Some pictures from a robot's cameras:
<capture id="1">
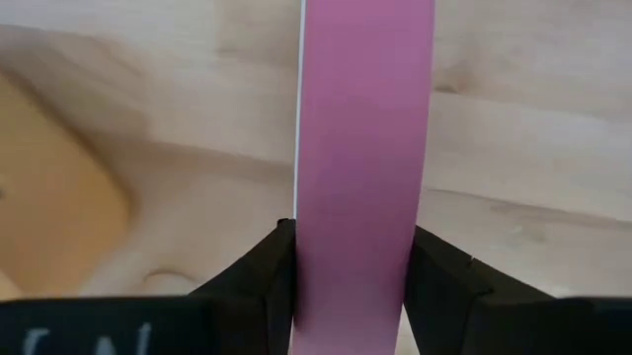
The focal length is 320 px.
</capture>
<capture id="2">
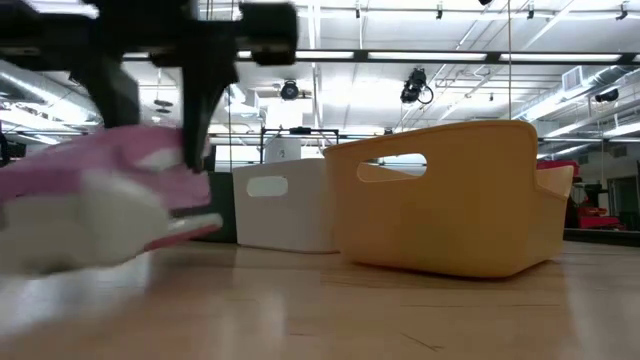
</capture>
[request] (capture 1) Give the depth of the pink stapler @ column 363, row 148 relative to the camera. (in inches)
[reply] 3.2
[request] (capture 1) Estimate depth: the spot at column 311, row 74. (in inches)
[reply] 3.1
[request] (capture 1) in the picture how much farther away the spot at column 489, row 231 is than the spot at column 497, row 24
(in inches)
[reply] 1.5
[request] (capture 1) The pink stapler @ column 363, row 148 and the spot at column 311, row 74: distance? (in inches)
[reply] 0.9
